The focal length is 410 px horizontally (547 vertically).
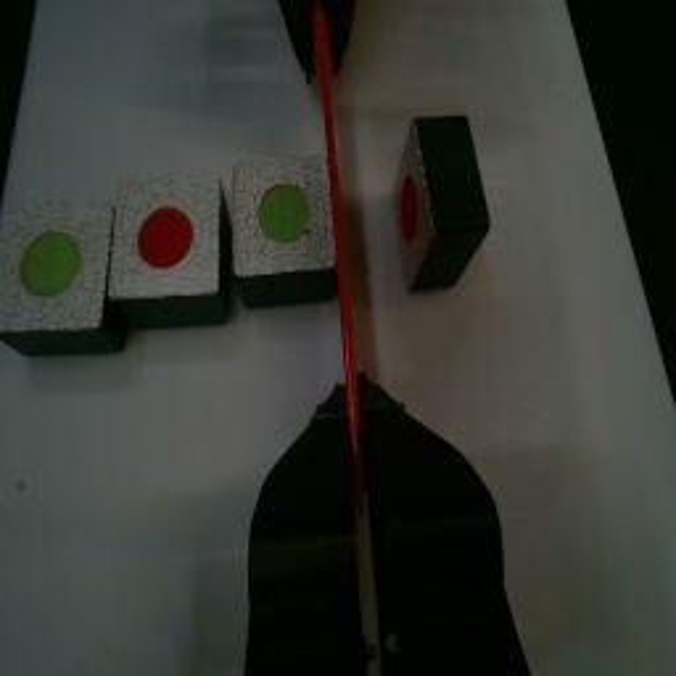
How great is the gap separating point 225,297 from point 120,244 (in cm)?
3.6

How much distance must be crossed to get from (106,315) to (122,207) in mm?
28

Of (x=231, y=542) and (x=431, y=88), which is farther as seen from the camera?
(x=431, y=88)

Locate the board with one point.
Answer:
(569,423)

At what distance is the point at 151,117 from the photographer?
0.546ft

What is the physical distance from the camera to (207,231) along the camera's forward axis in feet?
0.44

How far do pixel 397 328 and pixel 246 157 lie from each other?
3.14 inches

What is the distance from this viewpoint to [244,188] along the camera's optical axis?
13.9cm

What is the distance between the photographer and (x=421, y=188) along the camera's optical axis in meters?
0.13

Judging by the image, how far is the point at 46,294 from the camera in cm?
12.8

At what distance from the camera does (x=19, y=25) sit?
176 millimetres

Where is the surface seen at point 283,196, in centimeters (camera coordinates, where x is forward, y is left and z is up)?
(13.9, 1.9, 3.6)

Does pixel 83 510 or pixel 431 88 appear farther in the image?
pixel 431 88

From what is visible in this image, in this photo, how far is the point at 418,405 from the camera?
0.471 ft

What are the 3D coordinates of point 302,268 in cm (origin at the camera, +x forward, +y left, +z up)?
(13.2, 1.2, 1.7)

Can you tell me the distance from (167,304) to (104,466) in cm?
4.5

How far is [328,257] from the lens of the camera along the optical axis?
0.436ft
